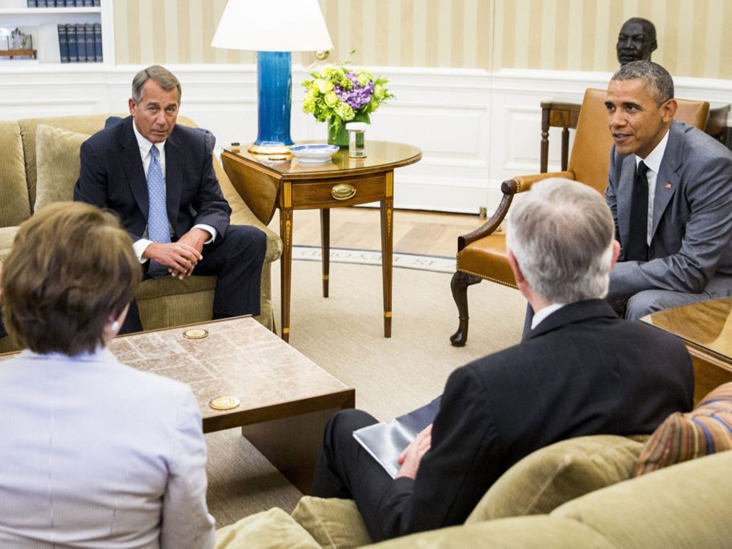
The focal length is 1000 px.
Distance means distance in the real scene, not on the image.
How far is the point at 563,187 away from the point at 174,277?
229 centimetres

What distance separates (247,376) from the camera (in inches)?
109

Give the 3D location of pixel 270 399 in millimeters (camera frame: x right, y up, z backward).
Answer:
(-252, -329, -2617)

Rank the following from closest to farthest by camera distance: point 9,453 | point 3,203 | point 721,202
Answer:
point 9,453
point 721,202
point 3,203

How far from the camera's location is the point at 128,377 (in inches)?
58.3

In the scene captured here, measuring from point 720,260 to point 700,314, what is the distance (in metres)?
0.48

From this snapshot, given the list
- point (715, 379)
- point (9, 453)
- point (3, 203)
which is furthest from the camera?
point (3, 203)

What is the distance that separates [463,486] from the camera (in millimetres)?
1572

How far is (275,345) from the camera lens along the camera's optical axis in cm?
302

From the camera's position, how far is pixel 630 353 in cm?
162

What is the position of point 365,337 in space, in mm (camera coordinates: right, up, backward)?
(-4, -268, -4207)

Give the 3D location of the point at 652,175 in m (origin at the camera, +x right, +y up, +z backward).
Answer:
(0.97, 0.33, -3.36)

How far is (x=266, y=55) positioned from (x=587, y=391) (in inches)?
115

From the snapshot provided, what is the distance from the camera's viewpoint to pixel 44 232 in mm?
1443

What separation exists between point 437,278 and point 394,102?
1.76m

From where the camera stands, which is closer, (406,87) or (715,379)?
(715,379)

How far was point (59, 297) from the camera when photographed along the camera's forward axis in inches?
55.5

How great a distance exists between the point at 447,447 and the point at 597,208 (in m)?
0.46

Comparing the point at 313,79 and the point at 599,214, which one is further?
the point at 313,79

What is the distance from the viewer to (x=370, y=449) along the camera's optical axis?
202cm

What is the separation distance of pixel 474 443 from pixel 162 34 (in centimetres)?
539

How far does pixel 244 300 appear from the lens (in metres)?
3.77

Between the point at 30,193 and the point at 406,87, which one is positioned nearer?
the point at 30,193
